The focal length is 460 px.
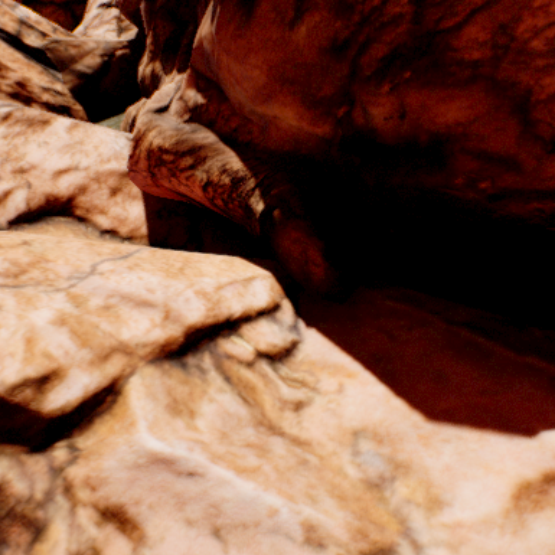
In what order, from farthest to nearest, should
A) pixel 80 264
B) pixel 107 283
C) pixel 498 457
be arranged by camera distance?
pixel 80 264
pixel 107 283
pixel 498 457

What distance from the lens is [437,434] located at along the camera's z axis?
5466 mm

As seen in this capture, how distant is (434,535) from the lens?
4794 millimetres

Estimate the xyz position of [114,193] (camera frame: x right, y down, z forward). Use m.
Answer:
(-4.17, -2.19, 11.70)

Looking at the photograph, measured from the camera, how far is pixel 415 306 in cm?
706

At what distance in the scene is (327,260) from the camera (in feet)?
24.8

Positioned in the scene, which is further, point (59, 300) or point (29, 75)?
point (29, 75)

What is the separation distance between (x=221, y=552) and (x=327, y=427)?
6.51ft

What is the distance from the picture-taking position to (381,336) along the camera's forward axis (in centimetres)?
691

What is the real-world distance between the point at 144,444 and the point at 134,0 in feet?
62.3

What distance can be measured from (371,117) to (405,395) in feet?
13.2

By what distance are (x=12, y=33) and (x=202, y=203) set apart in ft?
50.2

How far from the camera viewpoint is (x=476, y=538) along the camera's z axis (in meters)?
4.63

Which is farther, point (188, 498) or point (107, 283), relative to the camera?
point (107, 283)

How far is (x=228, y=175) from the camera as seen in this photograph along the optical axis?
29.2 ft

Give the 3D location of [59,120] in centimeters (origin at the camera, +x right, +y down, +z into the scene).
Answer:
(-622, -453, 1281)

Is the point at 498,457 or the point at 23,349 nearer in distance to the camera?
the point at 498,457

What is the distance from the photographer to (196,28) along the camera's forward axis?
11.9 meters

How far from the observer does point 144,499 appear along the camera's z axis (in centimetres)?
519

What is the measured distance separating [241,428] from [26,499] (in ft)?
8.31

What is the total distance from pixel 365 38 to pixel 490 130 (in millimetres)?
2124

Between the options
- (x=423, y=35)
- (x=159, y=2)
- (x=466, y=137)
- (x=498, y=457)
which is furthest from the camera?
(x=159, y=2)

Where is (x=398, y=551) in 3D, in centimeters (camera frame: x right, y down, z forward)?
(114, 253, 466)
